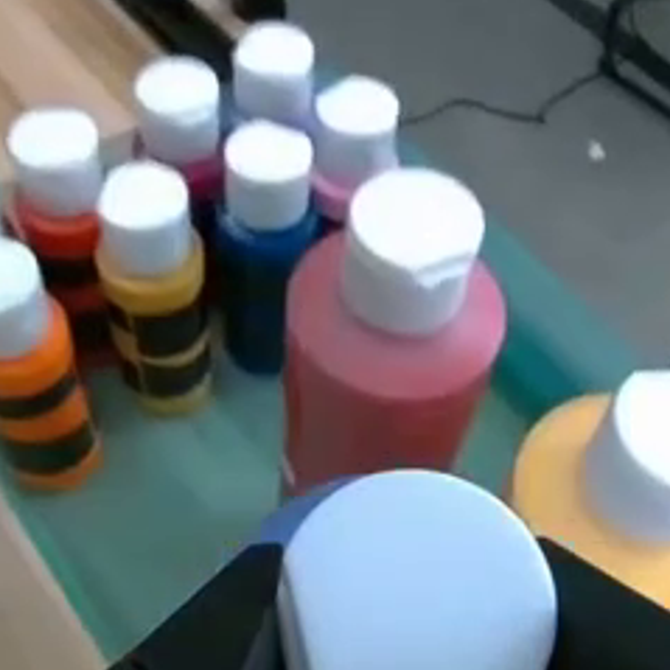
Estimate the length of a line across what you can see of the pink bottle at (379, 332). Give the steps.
Actual span ≈ 4.7 cm
Endpoints: (287, 332), (503, 332)
Apparent span = 503 − 287 = 216 px
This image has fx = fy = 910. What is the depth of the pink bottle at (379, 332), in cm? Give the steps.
Distance = focal length × actual span ÷ apparent span = 910 × 4.7 ÷ 216 = 19.8 cm
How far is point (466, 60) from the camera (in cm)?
175.7
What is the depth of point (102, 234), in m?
0.269
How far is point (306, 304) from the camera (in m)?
0.197
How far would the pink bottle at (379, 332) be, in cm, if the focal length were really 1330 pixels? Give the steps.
Distance = focal length × actual span ÷ apparent span = 1330 × 4.7 ÷ 216 = 28.9 cm
